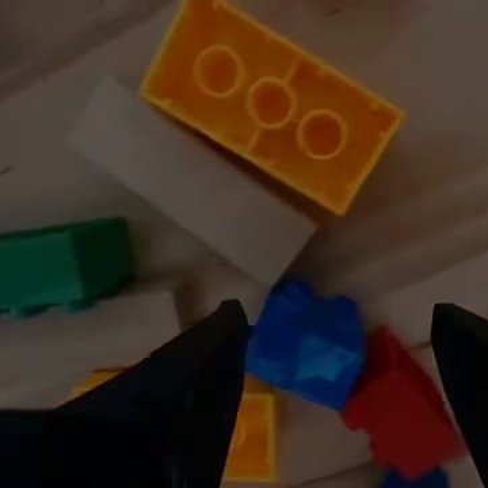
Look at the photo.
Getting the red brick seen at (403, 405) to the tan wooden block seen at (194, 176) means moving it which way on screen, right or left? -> left
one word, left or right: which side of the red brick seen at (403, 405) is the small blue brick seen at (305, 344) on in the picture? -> left
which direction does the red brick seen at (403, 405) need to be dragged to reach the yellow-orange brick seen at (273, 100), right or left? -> left
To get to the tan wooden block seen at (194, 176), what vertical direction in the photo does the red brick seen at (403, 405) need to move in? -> up
